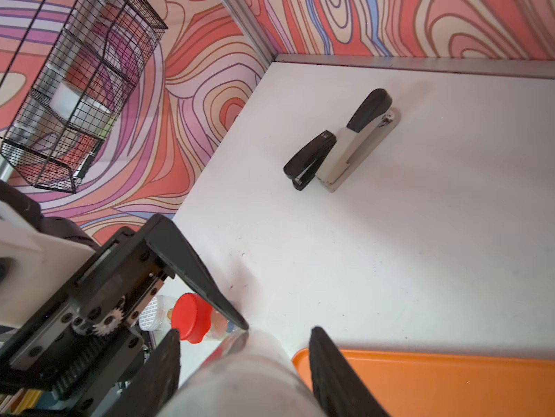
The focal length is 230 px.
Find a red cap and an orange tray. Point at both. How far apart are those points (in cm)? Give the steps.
Red cap: at (191, 315), depth ≈ 36.1 cm
Orange tray: at (417, 384), depth ≈ 24.5 cm
Offset across the image ≈ 26.8 cm
Depth offset = 36.1 - 24.5 = 11.6 cm
Straight-line distance = √(offset across the image² + depth offset²) = √(26.8² + 11.6²) = 29.2 cm
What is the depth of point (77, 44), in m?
0.47
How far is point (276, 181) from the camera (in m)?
0.49
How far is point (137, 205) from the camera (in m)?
0.70
